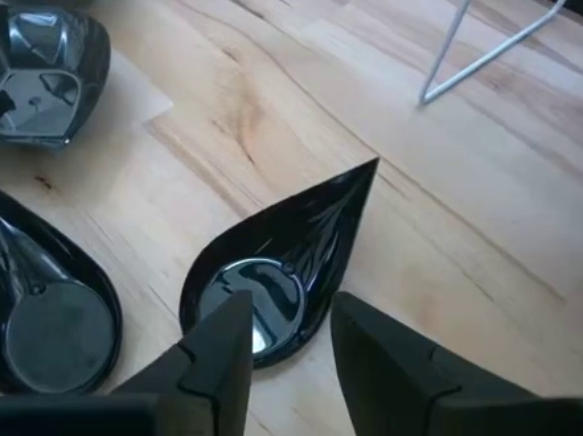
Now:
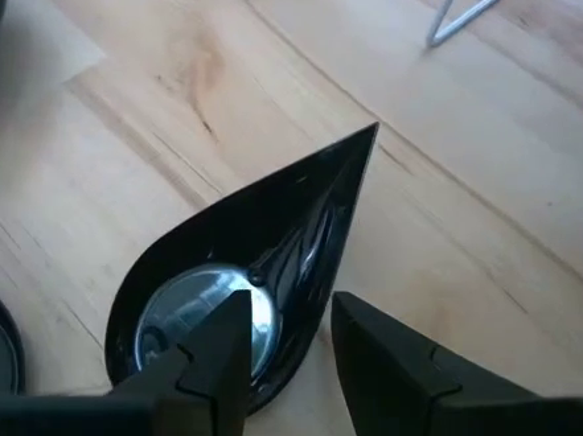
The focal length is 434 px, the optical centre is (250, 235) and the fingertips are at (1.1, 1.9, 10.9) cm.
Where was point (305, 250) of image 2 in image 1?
[324, 249]
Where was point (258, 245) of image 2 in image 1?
[287, 244]
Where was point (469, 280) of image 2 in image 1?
[449, 276]
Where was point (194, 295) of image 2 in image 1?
[241, 280]
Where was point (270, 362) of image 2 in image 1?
[299, 324]
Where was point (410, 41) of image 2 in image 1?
[406, 99]
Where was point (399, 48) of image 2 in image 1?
[398, 104]
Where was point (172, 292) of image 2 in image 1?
[225, 278]
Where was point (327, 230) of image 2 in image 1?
[340, 235]
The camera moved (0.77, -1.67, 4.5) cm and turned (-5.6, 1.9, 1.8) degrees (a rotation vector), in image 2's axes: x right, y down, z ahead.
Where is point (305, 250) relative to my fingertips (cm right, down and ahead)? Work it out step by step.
In image 1: (324, 249)
Lens distortion: small
Corrected for the turn = (324, 249) rotated by (5.6, -1.9, -1.8) degrees = (309, 204)
Disparity in y = 204 − 250 = -46 px
Pixels from centre = 204 − 235 = -31 px
Depth = (focal length × move down − pixels from centre × move ahead) / disparity = (434 × (-1.67) − (-31) × 4.5) / (-46) = (-724.78 − (-139.5)) / (-46) = -585.28 / (-46) = 12.7 cm
Right of the camera = (x − centre x) × depth / focal length = (305 − 250) × 12.7 / 434 = 1.6 cm
Down from the camera = (y − centre y) × depth / focal length = (250 − 235) × 12.7 / 434 = 0.4 cm
Offset = (right, down, depth) − fingertips = (1.6, 0.4, 12.7) − (1.1, 1.9, 10.9) = (0.5, -1.5, 1.8) cm
If I closed now, would that point be between the fingertips? no
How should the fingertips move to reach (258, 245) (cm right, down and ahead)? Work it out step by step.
In image 1: (287, 244)
Lens distortion: small
Corrected for the turn = (287, 244) rotated by (5.6, -1.9, -1.8) degrees = (272, 201)
Disparity in y = 201 − 245 = -44 px
Pixels from centre = 201 − 235 = -34 px
Depth = (focal length × move down − pixels from centre × move ahead) / disparity = (434 × (-1.67) − (-34) × 4.5) / (-44) = (-724.78 − (-153)) / (-44) = -571.78 / (-44) = 13.0 cm
Right of the camera = (x − centre x) × depth / focal length = (258 − 250) × 13.0 / 434 = 0.2 cm
Down from the camera = (y − centre y) × depth / focal length = (245 − 235) × 13.0 / 434 = 0.3 cm
Offset = (right, down, depth) − fingertips = (0.2, 0.3, 13.0) − (1.1, 1.9, 10.9) = (-0.9, -1.6, 2.1) cm
If I closed now, would that point be between the fingertips? no
